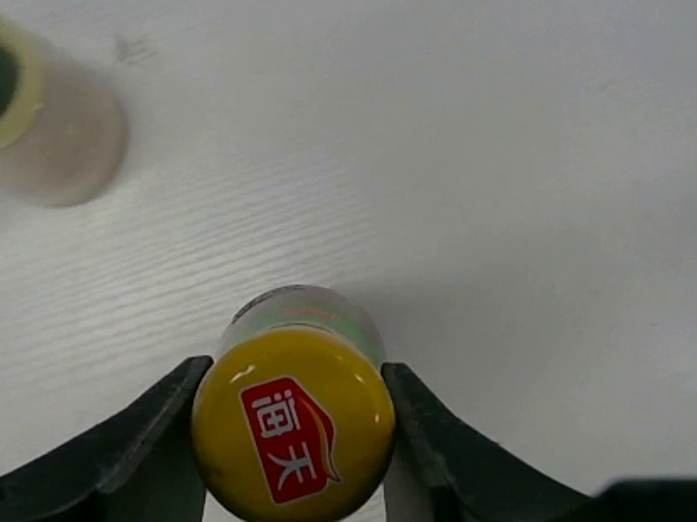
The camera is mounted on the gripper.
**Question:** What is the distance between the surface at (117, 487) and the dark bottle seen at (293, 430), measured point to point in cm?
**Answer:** 3.2 cm.

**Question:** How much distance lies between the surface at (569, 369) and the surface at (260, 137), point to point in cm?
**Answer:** 17.1 cm.

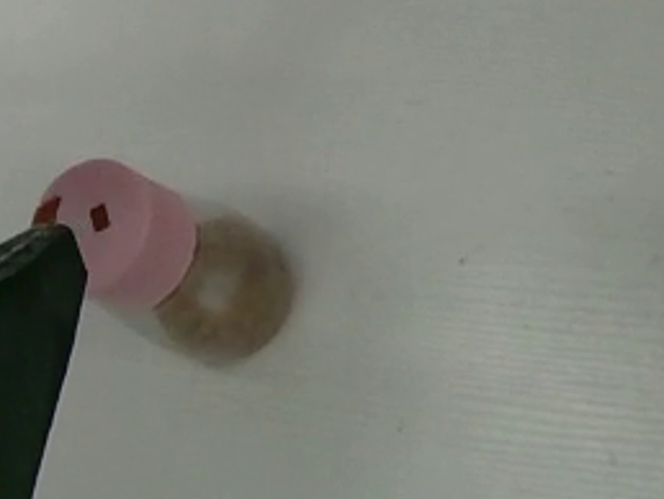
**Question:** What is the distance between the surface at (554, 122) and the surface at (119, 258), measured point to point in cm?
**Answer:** 18.2 cm.

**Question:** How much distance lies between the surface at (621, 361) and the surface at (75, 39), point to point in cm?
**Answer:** 30.3 cm.

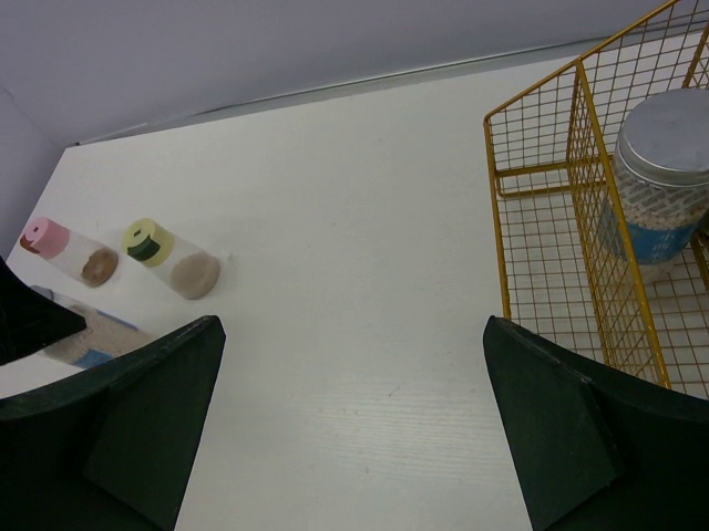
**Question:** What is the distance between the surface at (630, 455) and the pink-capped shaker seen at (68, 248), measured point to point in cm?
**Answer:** 65.2 cm.

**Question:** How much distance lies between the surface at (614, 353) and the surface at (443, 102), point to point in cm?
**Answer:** 35.4 cm.

